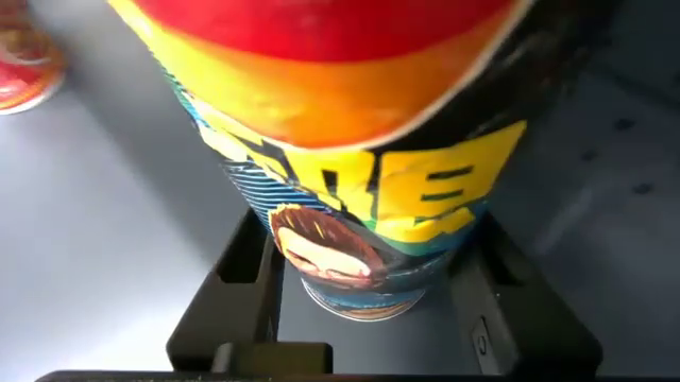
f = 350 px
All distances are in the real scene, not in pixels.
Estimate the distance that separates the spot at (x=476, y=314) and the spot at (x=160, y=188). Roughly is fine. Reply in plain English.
About 20 cm apart.
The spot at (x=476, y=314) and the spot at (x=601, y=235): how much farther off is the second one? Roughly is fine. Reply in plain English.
My estimate is 8 cm.
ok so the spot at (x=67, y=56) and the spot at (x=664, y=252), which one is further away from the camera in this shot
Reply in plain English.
The spot at (x=67, y=56), by depth.
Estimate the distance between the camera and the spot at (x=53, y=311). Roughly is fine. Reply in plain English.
About 19 cm from the camera.
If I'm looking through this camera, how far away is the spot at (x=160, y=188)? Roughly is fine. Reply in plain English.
22 cm.
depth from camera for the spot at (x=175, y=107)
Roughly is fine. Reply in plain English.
About 24 cm from the camera.
